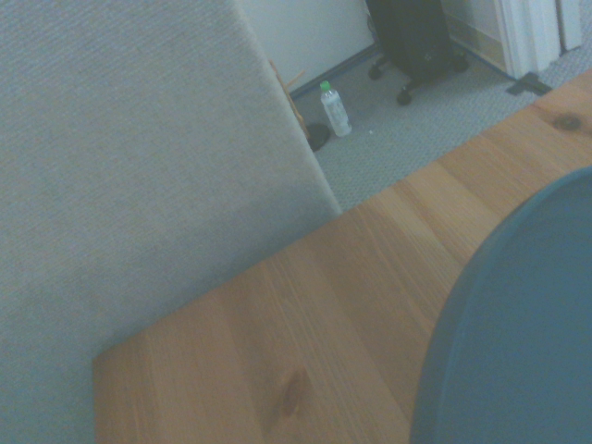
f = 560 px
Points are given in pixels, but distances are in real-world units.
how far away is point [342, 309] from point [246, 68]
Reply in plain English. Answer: Measured point to point, point [246, 68] and point [342, 309] are 20.8 cm apart.
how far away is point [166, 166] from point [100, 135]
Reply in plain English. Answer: The 3D distance between point [100, 135] and point [166, 166] comes to 5.8 cm.
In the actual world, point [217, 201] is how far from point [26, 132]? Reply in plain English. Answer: Straight-line distance, point [217, 201] to point [26, 132]: 16.3 cm.
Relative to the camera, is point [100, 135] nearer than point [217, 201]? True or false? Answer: True.
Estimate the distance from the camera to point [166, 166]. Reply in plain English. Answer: The distance from the camera to point [166, 166] is 46.9 cm.
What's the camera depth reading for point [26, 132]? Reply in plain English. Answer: The scene depth at point [26, 132] is 41.4 cm.
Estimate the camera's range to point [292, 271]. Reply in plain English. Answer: The camera's distance to point [292, 271] comes out to 50.2 cm.
